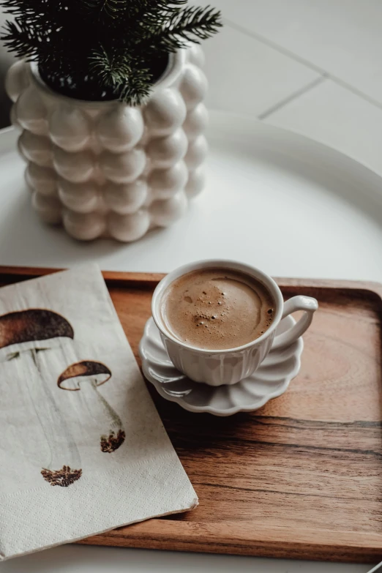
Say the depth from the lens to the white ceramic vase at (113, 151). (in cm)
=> roughly 73.1 cm
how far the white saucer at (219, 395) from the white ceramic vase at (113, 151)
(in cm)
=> roughly 19.7 cm
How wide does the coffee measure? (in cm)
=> roughly 7.5 cm
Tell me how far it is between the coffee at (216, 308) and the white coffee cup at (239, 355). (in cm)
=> roughly 4.1 cm
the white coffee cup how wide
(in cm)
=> roughly 8.0 cm
